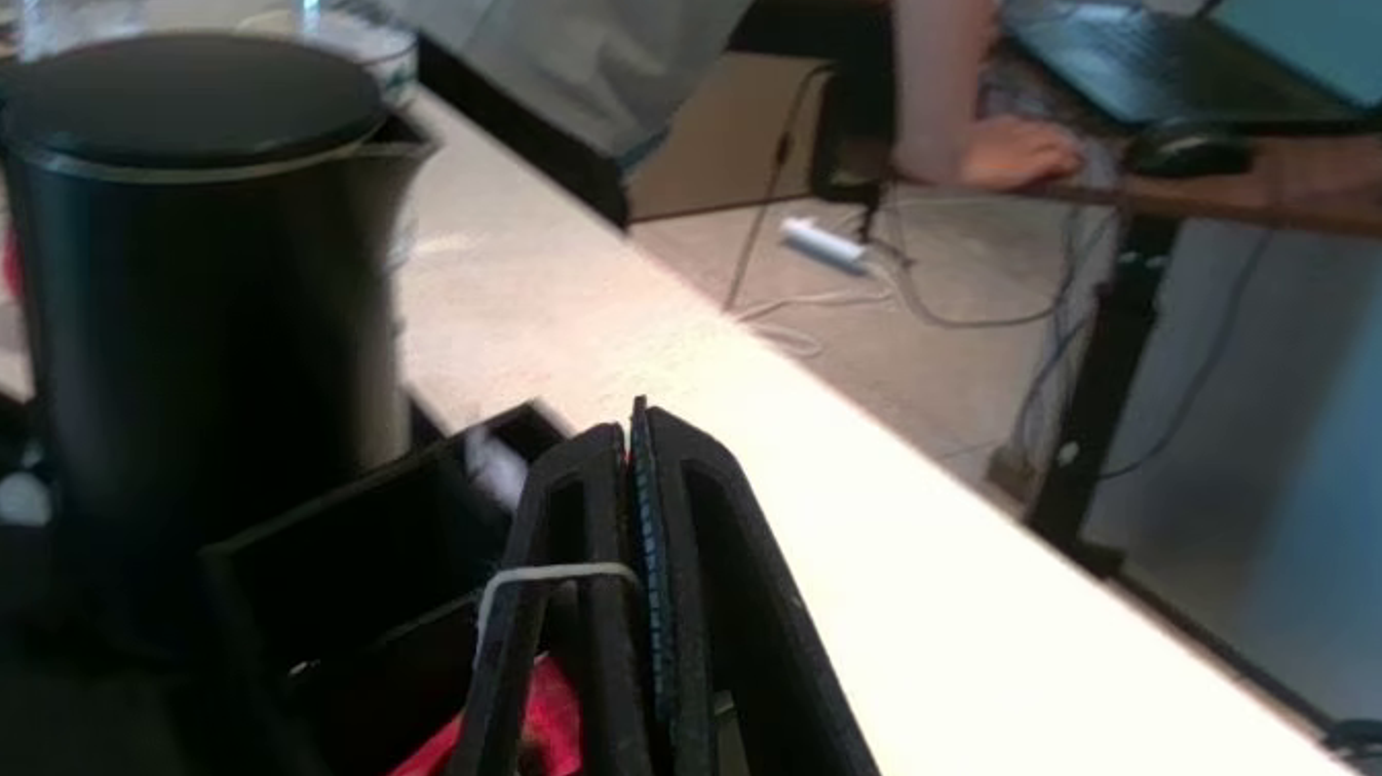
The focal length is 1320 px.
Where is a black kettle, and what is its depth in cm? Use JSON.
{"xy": [212, 157], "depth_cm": 38.1}
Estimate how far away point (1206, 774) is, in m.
0.45
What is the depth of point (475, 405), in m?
0.64
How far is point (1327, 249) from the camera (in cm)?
140.8
